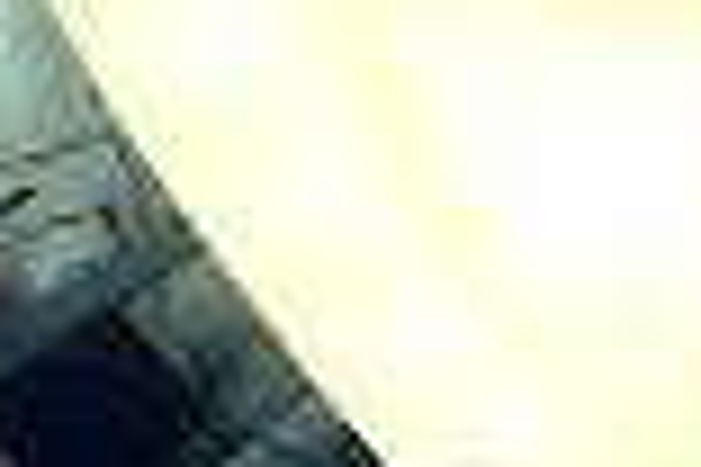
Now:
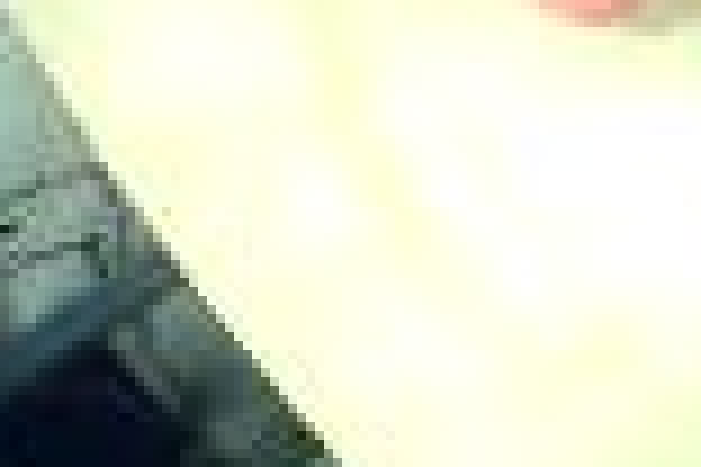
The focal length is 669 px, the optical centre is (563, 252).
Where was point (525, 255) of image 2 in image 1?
[554, 213]
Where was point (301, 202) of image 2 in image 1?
[316, 154]
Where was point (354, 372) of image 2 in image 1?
[369, 337]
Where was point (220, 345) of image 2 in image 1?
[238, 313]
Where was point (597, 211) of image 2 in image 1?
[633, 164]
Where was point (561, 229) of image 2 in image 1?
[593, 184]
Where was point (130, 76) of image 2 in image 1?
[141, 24]
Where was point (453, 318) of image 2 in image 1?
[475, 280]
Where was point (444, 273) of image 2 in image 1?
[466, 232]
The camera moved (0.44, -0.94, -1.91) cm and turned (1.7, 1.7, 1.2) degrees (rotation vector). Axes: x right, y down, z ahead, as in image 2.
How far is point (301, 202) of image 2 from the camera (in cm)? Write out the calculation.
Match in image 1: (316, 154)
Lens distortion: too large to triangulate
Depth by eye ≈ 31.3 cm
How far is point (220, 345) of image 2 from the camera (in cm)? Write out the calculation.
Match in image 1: (238, 313)
Lens distortion: too large to triangulate
Depth by eye ≈ 158.7 cm
